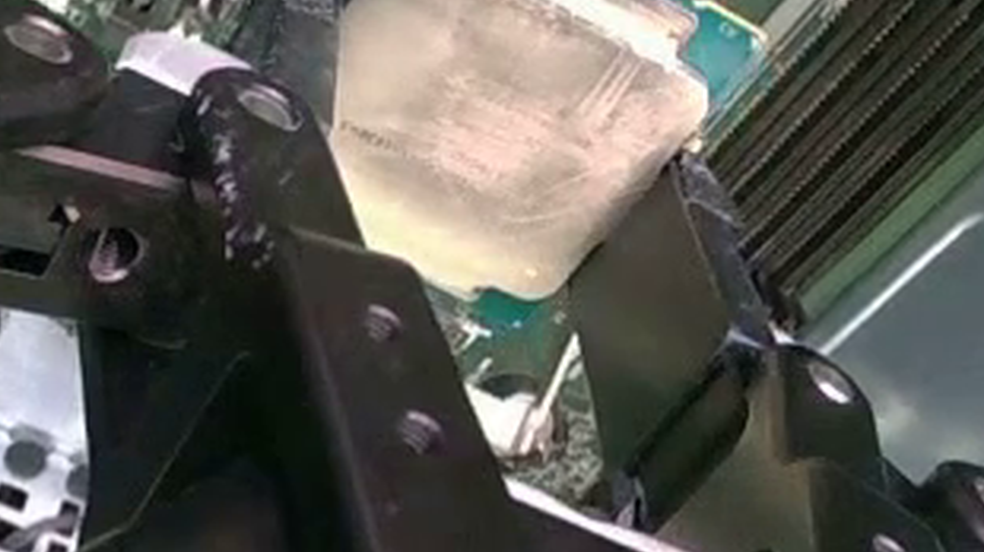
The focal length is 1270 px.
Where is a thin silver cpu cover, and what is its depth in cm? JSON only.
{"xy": [518, 93], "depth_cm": 14.2}
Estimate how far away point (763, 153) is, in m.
0.25
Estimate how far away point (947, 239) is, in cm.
25.1
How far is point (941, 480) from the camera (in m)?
0.11
